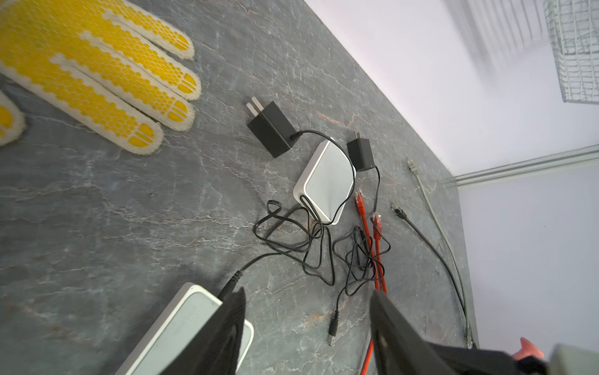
To reach the small round black plug at pixel (333, 331) starting at the yellow dotted glove at pixel (97, 72), which would be the wrong way to move in the image, right or left?
a: left
b: right
Answer:
a
If the image is turned a quarter turn clockwise, does the small round black plug at pixel (333, 331) end up lower or higher than the yellow dotted glove at pixel (97, 72)?
a: lower
b: higher
Answer:
a
Viewing this photo on a small screen that starts at the top and scrolls down, which of the small round black plug at pixel (333, 331) or the yellow dotted glove at pixel (97, 72) comes into view first?
a: the small round black plug
b: the yellow dotted glove
Answer:
b
Measuring distance in pixels from the image's bottom edge, which of the yellow dotted glove at pixel (97, 72) or the small round black plug at pixel (333, 331) is farther?
a: the small round black plug
b: the yellow dotted glove
Answer:
b
